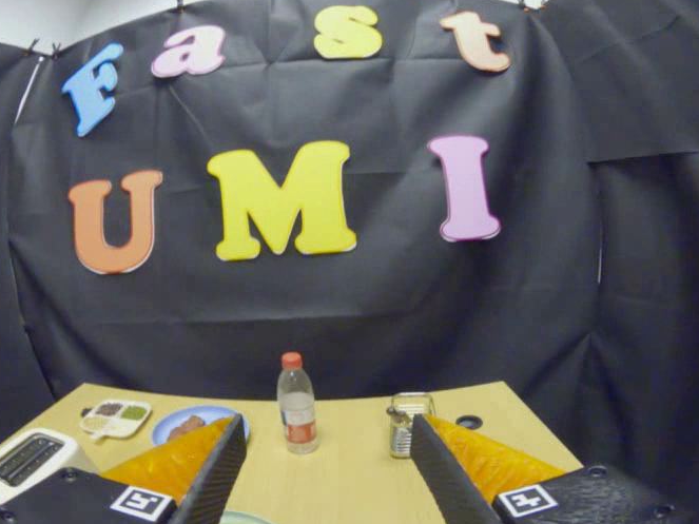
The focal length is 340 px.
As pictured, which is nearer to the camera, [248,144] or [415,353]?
[248,144]

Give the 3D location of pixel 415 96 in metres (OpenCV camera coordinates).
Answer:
(0.185, -0.515, 0.805)

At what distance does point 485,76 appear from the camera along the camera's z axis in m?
0.80

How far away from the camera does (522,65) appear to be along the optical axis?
0.78 m

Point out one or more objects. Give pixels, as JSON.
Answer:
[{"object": "toaster", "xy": [26, 463]}, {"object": "small jar", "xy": [408, 423]}, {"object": "water bottle", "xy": [297, 405]}]

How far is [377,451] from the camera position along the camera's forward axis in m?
0.53

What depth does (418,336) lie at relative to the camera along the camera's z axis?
86.7 centimetres

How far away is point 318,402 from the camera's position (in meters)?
0.74

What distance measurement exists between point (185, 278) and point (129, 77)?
0.77 meters

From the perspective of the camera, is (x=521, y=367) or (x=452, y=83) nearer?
(x=452, y=83)

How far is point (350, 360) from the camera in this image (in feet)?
2.83

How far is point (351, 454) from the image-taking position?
1.737ft

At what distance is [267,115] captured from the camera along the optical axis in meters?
0.79

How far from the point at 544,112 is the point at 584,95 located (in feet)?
0.59

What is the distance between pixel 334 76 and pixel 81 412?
1.21 metres

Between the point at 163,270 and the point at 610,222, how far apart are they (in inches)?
50.12

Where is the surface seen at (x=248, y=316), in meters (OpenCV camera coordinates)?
(-0.260, 0.162, 0.840)
